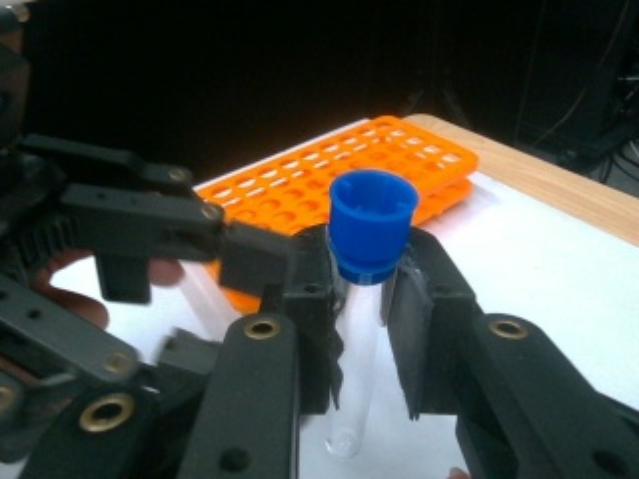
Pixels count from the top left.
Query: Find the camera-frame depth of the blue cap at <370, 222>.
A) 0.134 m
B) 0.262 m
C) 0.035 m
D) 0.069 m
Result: D) 0.069 m
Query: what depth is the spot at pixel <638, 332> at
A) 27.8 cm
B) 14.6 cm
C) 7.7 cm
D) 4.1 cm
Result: A) 27.8 cm
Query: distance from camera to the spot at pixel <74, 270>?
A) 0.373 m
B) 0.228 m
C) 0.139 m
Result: A) 0.373 m
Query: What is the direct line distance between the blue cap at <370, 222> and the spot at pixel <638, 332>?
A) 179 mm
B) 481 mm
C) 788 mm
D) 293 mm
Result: D) 293 mm
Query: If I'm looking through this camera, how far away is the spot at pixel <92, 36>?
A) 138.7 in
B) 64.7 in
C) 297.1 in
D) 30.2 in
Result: D) 30.2 in
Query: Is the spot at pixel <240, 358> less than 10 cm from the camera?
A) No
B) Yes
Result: B) Yes
